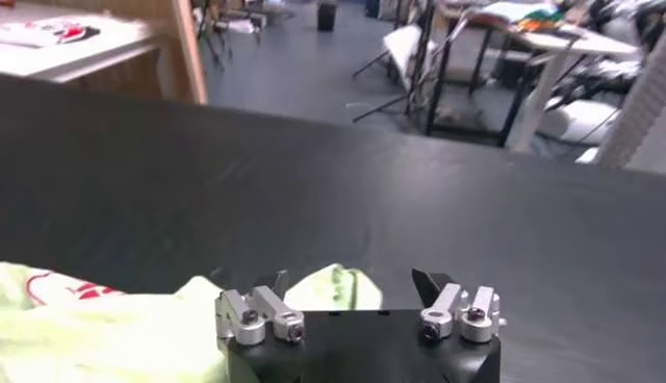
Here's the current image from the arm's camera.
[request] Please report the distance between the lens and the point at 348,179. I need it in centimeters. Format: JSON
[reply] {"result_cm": 42.7}
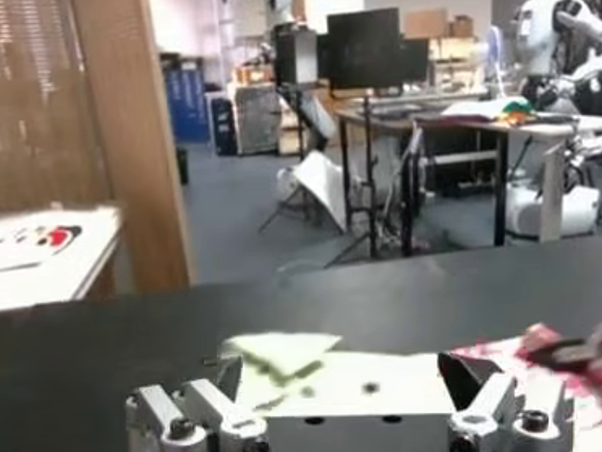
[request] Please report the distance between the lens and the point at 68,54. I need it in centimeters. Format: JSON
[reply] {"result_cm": 129.6}
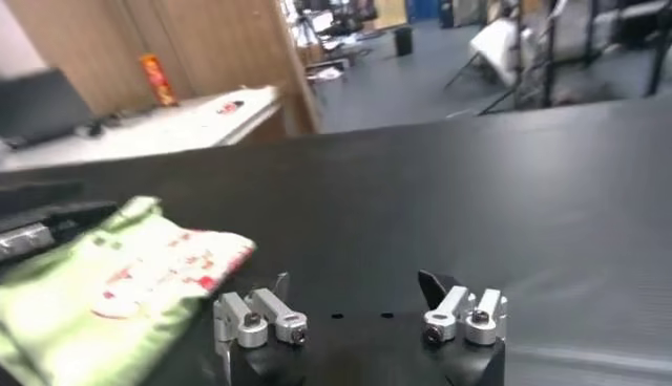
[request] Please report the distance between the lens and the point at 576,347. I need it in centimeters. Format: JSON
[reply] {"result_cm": 22.8}
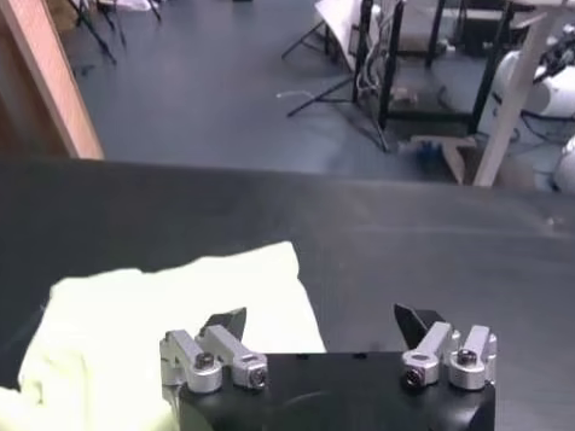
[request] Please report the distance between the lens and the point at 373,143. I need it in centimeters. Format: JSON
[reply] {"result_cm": 202.5}
